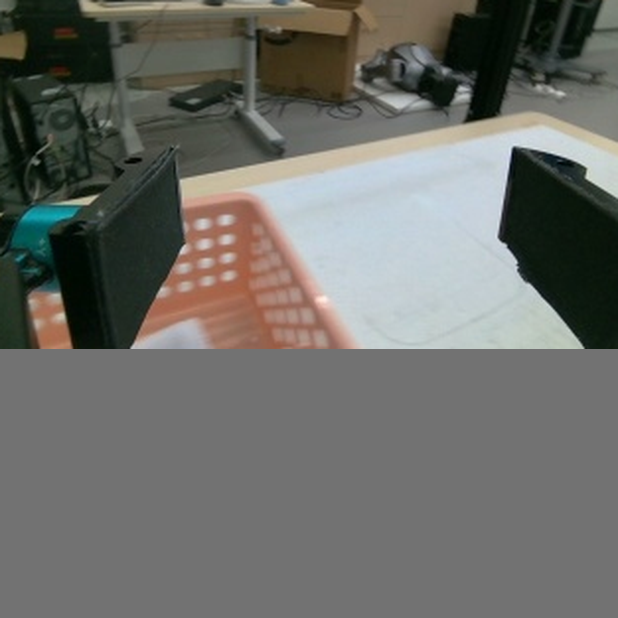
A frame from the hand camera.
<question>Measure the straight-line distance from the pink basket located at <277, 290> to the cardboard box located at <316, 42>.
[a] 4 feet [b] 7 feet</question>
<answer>[b]</answer>
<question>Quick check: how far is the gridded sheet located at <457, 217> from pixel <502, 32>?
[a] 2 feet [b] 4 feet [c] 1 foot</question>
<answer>[b]</answer>
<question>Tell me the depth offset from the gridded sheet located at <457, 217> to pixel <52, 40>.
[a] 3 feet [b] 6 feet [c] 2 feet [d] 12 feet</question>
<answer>[b]</answer>
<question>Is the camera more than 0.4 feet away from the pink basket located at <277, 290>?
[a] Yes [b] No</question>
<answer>[a]</answer>
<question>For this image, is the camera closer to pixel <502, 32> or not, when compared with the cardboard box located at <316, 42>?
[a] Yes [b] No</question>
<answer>[a]</answer>
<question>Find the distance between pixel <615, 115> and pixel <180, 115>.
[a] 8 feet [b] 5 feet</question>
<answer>[a]</answer>
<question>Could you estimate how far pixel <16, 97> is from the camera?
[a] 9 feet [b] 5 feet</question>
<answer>[b]</answer>
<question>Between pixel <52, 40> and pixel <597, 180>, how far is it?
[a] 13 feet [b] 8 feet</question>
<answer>[b]</answer>
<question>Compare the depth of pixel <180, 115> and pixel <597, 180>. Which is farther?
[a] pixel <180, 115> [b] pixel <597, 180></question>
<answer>[a]</answer>
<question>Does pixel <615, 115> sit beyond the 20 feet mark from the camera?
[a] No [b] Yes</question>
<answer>[a]</answer>
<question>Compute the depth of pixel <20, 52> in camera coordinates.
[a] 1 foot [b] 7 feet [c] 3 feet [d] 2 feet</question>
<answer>[b]</answer>
